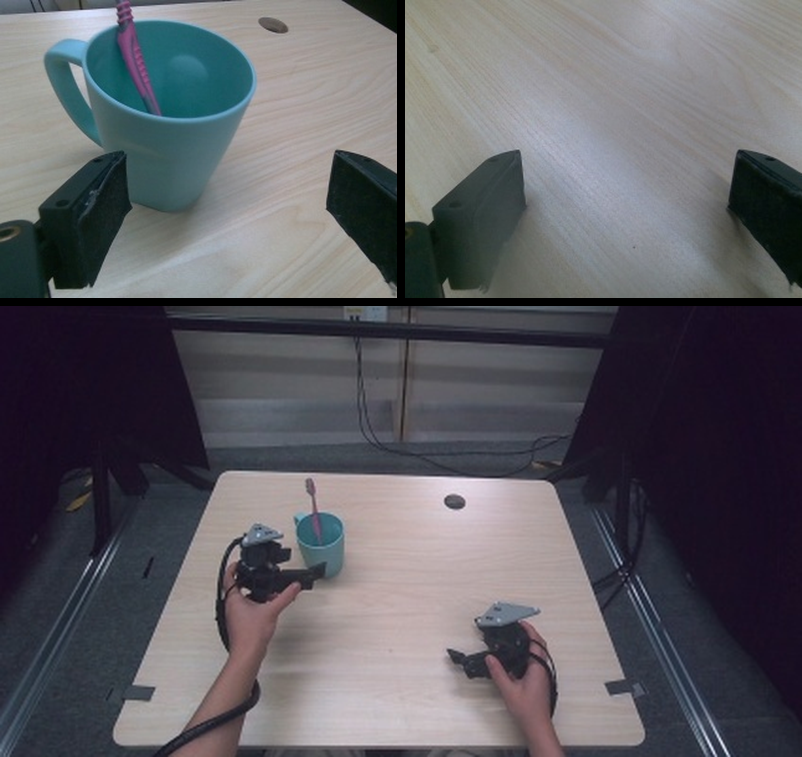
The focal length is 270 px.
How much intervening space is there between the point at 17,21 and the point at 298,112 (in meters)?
0.334

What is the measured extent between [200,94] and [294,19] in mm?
355

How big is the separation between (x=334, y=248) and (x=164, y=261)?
126 millimetres

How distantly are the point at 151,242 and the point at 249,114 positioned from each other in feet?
0.534

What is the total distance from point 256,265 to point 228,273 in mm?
21

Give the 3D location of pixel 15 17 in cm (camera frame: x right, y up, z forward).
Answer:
(-21.2, 15.1, 31.3)

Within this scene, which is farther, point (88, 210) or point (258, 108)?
point (258, 108)

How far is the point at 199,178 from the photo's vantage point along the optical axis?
0.542ft

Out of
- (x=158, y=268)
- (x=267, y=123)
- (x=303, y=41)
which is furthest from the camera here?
(x=303, y=41)

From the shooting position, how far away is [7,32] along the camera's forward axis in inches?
11.52

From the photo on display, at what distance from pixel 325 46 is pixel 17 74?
40.5 centimetres

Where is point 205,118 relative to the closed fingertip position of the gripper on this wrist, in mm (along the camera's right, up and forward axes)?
(-8, 21, 2)

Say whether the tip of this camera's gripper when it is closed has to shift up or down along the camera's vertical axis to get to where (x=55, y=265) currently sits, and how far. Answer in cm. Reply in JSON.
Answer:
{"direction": "down", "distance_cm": 2.1}

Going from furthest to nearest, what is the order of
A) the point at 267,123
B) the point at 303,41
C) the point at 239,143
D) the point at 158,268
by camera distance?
the point at 303,41
the point at 267,123
the point at 239,143
the point at 158,268

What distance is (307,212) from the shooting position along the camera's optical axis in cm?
21.5

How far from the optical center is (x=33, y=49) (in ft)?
0.931

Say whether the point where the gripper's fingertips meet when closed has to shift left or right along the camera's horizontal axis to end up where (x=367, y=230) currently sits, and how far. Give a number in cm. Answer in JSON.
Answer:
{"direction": "right", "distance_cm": 3.8}

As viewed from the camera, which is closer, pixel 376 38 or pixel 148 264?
pixel 148 264

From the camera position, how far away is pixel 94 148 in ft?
0.718

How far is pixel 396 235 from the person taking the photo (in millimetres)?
67

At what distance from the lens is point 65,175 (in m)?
0.199

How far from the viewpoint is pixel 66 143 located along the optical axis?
0.218 m

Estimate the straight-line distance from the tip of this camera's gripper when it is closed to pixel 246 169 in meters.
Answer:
0.123

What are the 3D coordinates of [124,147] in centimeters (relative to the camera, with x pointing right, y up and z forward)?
(-3.7, 0.1, 13.7)

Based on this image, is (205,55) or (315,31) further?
(315,31)

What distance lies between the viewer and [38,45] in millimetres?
288

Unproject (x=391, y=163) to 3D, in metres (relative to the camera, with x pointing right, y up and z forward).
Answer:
(0.197, -0.015, 0.270)
